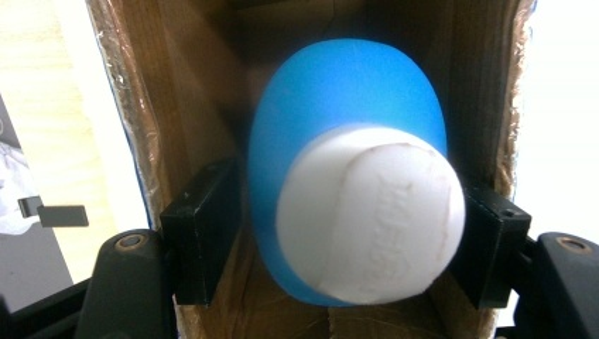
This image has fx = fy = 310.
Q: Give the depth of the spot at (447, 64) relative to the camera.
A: Roughly 107 millimeters.
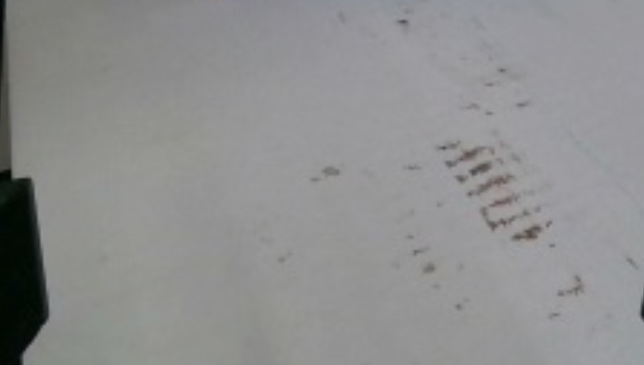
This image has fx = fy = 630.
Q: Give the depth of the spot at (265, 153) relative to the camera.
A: Roughly 344 millimeters.
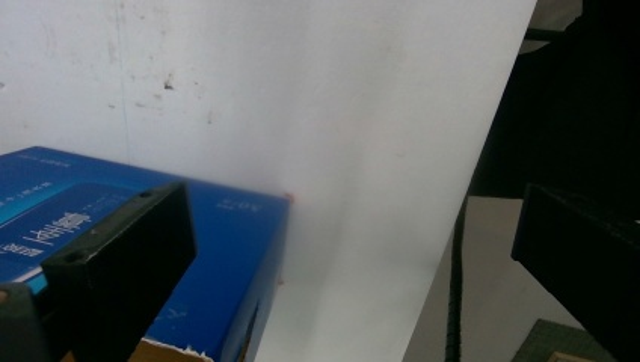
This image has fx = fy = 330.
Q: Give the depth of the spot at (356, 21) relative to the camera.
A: Roughly 234 millimeters.
